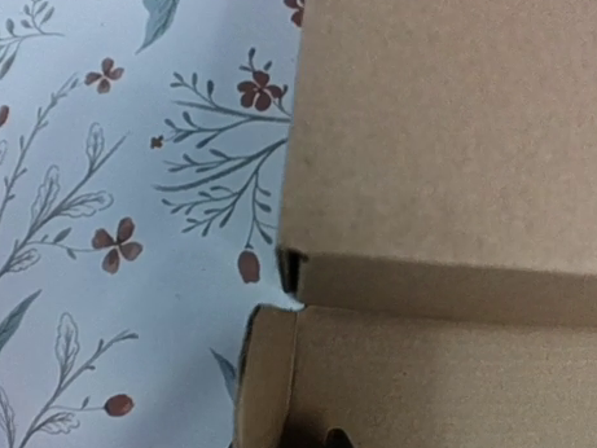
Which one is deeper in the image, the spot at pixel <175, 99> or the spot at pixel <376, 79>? the spot at pixel <175, 99>
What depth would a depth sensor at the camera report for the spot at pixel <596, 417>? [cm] 9.2 centimeters
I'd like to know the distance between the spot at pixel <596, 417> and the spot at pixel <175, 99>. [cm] 14.8 centimeters
